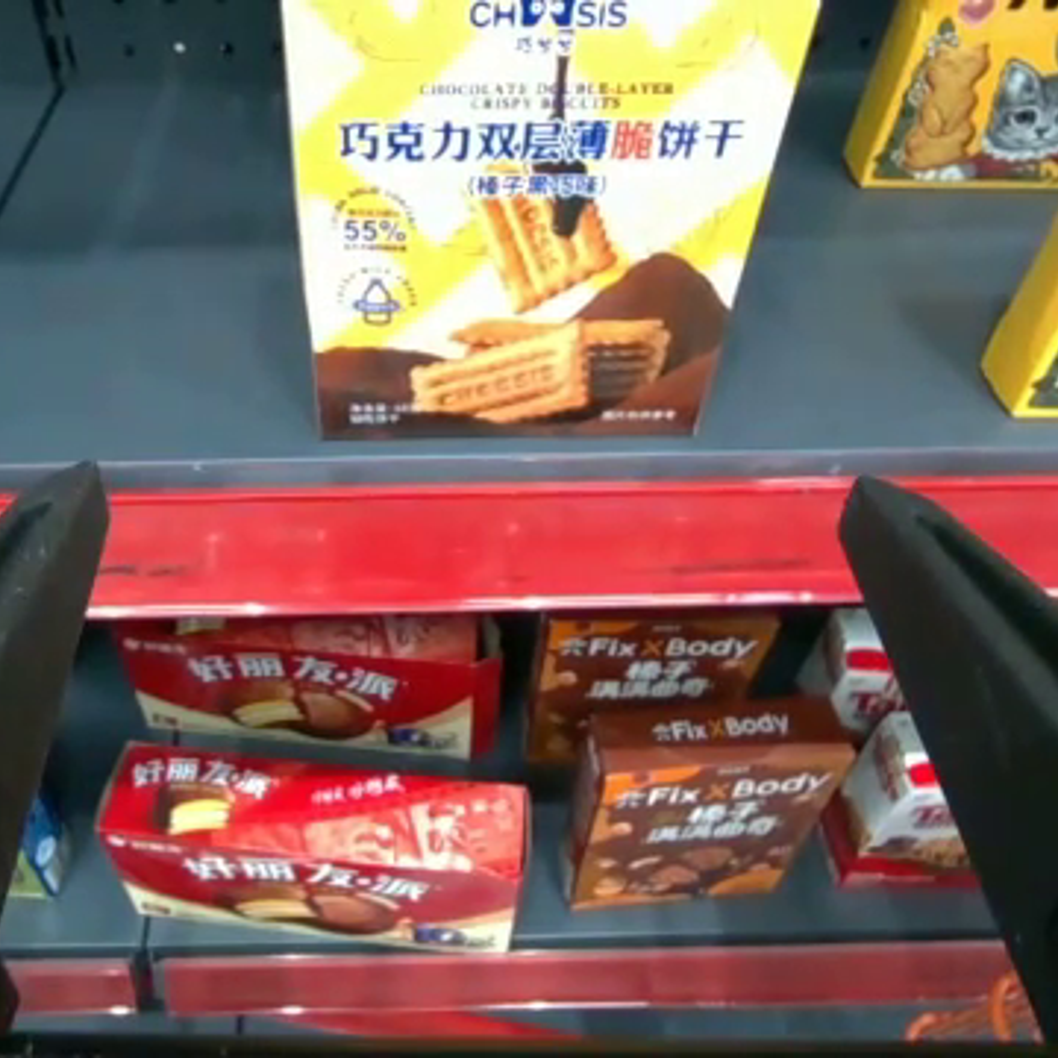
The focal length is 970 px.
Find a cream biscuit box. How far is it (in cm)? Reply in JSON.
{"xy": [524, 192], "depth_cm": 23.3}
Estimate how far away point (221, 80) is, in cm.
47.2
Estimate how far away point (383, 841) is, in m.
0.507
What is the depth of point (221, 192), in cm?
39.9
